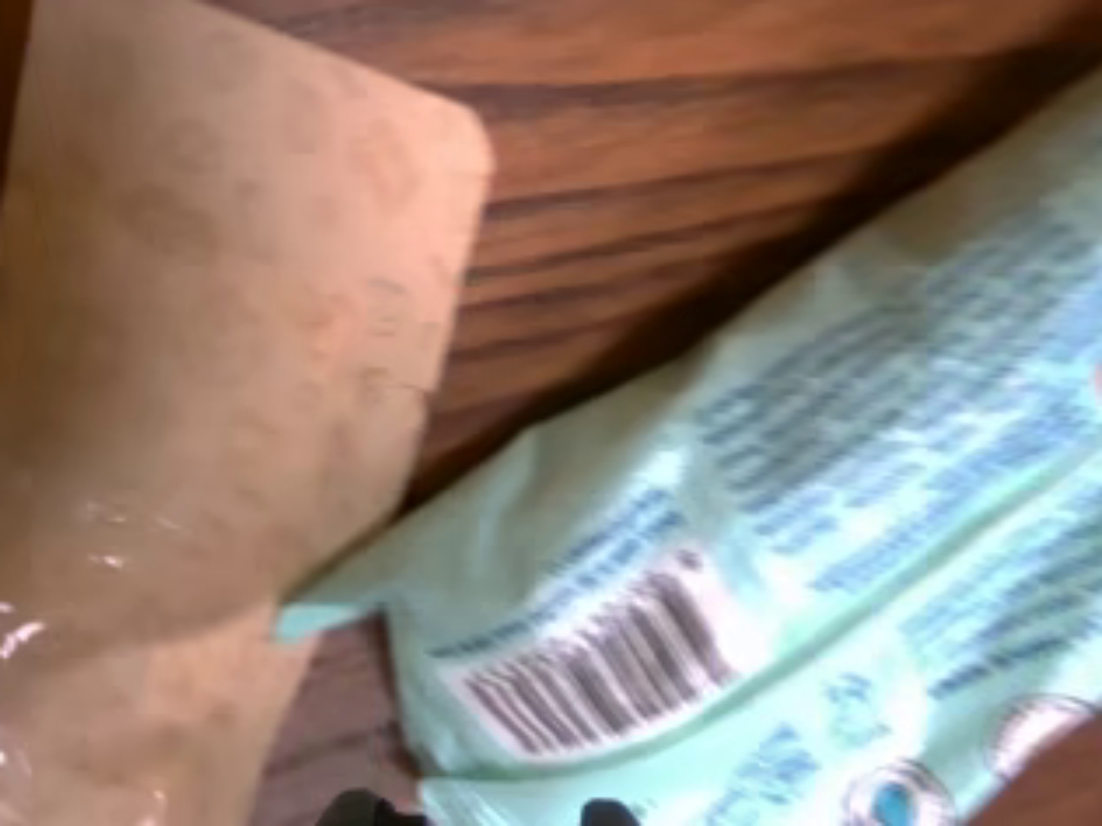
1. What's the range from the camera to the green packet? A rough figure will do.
0.11 m
